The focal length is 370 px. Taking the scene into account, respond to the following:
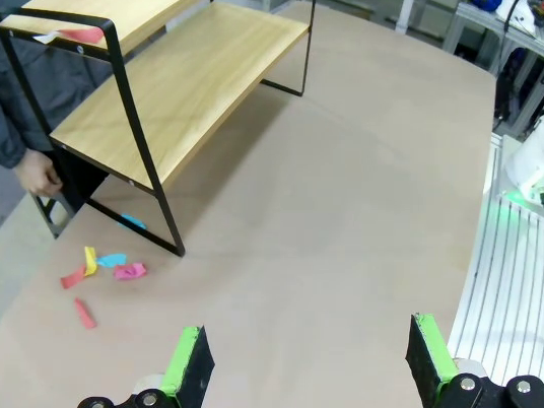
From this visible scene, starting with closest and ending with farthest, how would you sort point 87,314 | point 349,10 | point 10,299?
point 87,314
point 10,299
point 349,10

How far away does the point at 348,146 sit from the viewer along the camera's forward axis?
2.119ft

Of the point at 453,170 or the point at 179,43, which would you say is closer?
the point at 179,43

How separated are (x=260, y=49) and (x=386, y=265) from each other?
1.235 feet

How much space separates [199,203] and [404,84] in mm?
525

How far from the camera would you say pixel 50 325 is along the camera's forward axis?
0.447 m

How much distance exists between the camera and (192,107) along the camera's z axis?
0.455 meters

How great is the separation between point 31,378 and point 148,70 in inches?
18.71

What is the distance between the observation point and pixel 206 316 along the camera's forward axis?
1.546ft

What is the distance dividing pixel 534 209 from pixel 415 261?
1.589 ft

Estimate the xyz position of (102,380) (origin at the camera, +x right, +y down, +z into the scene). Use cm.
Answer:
(-22.6, 22.8, 41.2)

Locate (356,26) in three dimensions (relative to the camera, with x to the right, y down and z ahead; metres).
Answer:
(0.222, -0.477, 0.895)

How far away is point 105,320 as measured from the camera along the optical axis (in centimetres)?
45.8

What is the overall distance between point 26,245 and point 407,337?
1626mm

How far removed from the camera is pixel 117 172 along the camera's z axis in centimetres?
39.9

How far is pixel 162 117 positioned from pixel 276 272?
25.9 centimetres

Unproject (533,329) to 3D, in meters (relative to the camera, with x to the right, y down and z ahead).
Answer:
(0.539, 0.254, 0.595)

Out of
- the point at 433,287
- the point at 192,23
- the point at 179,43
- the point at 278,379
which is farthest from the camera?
the point at 192,23

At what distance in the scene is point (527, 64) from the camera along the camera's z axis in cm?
187.6

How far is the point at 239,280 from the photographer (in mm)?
501

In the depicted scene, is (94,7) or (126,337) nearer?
(94,7)

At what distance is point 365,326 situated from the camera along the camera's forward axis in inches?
18.49
